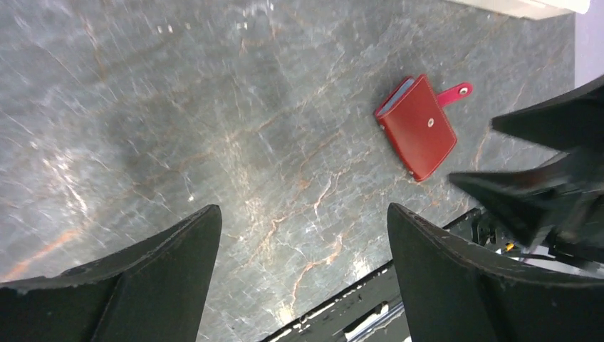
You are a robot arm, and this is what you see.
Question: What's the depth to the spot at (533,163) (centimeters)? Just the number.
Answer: 54.3

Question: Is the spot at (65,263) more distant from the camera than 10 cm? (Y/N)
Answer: Y.

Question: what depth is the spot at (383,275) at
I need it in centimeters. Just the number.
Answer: 38.1

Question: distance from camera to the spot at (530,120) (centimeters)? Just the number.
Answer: 24.7

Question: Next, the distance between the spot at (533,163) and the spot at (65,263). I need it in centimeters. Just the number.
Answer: 66.5

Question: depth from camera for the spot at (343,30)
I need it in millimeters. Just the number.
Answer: 310

